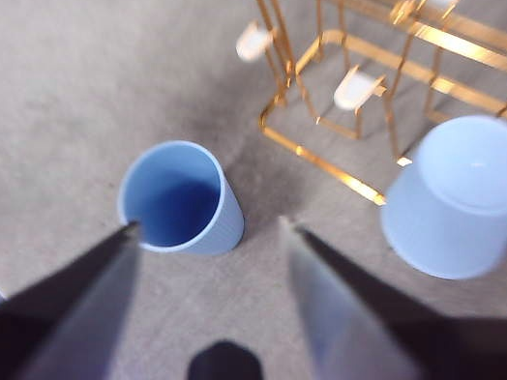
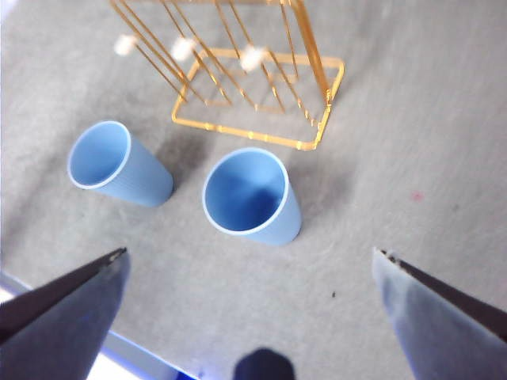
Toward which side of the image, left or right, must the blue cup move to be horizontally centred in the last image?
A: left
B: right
B

